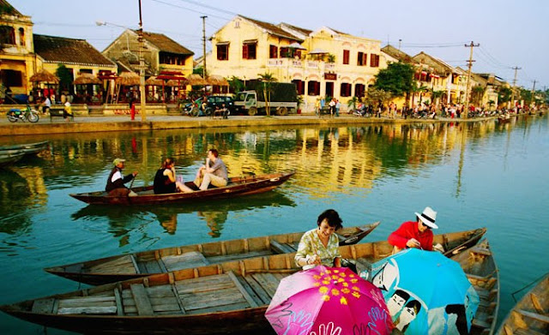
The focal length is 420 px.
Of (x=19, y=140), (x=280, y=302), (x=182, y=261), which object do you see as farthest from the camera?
(x=19, y=140)

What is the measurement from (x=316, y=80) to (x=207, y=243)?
123ft

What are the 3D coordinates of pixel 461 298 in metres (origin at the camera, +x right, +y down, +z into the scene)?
(2.02, 1.42, 4.52)

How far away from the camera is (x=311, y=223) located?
10852 mm

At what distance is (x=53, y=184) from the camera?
13664mm

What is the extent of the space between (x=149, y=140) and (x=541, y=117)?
7354cm

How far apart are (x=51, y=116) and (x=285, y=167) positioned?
15964mm

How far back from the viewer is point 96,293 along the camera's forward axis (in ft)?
17.8

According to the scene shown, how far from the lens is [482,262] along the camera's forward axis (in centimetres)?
689

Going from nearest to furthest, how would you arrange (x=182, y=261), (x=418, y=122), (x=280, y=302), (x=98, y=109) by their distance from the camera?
(x=280, y=302)
(x=182, y=261)
(x=98, y=109)
(x=418, y=122)

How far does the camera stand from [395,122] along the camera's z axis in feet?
132

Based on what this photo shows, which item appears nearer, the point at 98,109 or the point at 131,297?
the point at 131,297

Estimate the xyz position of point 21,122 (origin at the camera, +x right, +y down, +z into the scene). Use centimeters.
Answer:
(-1394, -245, 2302)

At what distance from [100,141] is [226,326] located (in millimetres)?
19089

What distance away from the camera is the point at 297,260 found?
568 centimetres

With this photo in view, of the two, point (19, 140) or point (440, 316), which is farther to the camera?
point (19, 140)

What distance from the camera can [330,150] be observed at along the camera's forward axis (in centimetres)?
2270

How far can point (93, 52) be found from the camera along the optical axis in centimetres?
3788

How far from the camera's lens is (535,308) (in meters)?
5.59

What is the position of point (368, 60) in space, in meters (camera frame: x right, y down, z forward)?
(10.57, -12.06, 47.09)

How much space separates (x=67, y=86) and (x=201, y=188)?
28590 mm

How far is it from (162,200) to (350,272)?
7.54 metres

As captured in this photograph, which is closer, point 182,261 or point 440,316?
point 440,316
